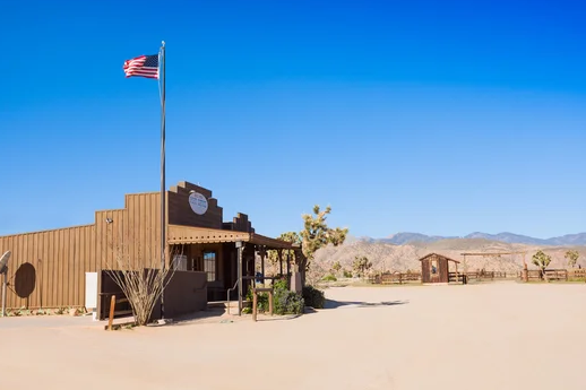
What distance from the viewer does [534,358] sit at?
10967mm

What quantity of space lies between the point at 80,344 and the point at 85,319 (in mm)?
6718

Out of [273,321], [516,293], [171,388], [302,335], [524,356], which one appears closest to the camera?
[171,388]

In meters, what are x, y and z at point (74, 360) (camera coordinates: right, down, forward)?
(-3.60, 2.72, 9.79)

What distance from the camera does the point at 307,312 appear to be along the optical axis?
19.2 metres

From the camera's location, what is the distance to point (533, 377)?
949 centimetres

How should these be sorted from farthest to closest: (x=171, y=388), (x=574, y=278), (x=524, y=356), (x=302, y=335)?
(x=574, y=278) → (x=302, y=335) → (x=524, y=356) → (x=171, y=388)

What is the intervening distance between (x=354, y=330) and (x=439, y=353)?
3.43m

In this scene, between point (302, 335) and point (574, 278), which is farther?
point (574, 278)

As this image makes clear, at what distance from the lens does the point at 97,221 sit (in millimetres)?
22334

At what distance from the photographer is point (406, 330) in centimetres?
1469

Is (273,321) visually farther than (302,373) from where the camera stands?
Yes

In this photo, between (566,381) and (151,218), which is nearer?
(566,381)

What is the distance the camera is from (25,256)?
889 inches

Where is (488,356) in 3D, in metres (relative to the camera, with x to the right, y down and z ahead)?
(3.70, 3.07, 11.09)

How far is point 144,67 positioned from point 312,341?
10546 mm

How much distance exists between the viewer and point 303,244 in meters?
36.8

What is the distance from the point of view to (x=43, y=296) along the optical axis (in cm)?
2223

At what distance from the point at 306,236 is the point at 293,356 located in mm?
26033

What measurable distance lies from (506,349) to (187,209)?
45.4ft

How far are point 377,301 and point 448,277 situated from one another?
19081 millimetres

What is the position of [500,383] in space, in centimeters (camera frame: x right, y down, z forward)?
(319, 291, 901)

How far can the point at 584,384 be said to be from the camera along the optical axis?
9.07m
